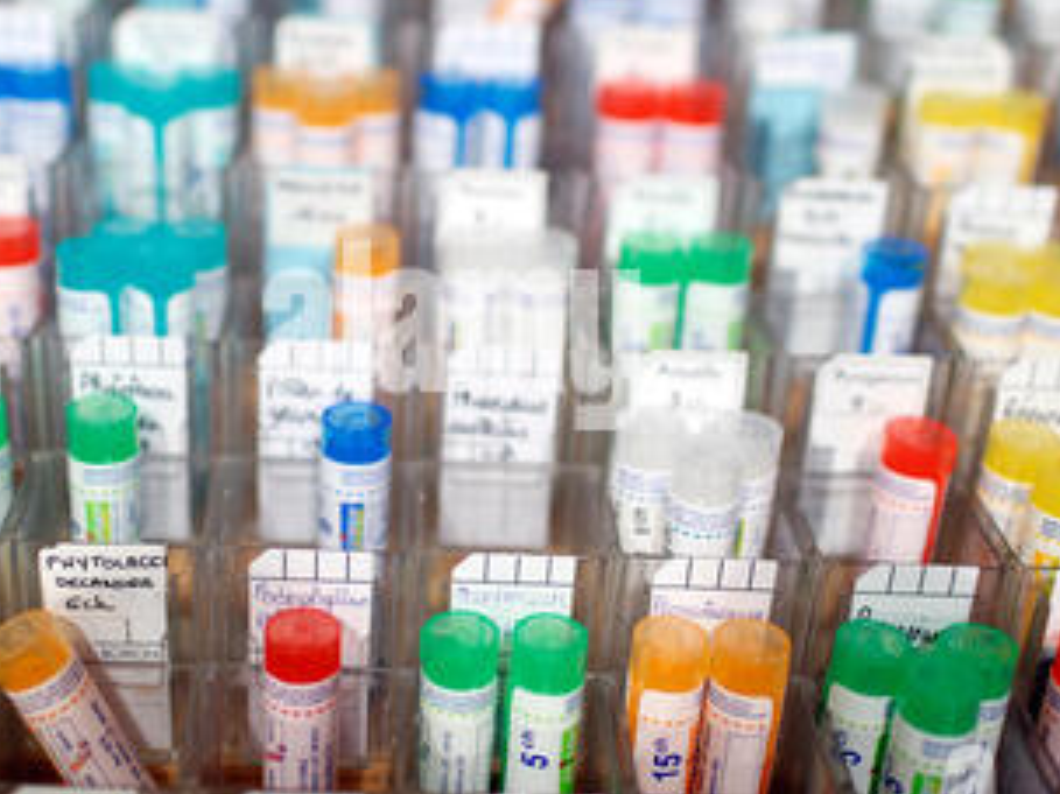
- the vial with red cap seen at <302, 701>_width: 1.5 centimeters.
